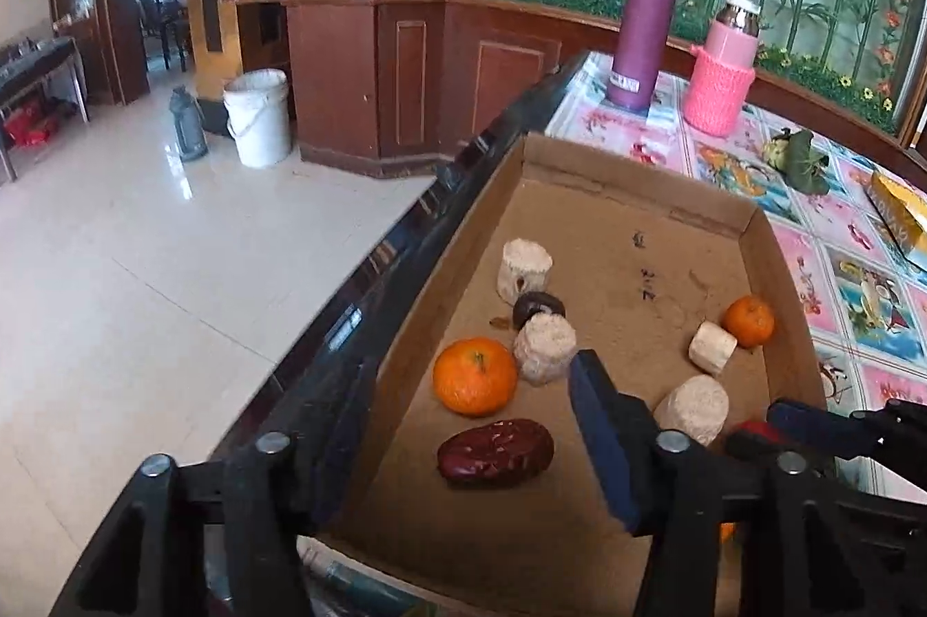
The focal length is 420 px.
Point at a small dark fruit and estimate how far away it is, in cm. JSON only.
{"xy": [530, 304], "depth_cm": 20.9}
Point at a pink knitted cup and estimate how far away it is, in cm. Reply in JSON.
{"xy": [717, 87], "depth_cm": 43.8}
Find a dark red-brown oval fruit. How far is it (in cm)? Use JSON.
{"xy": [503, 452], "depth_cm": 14.5}
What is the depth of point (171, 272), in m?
1.200
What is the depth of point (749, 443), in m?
0.134
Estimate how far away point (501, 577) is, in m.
0.125
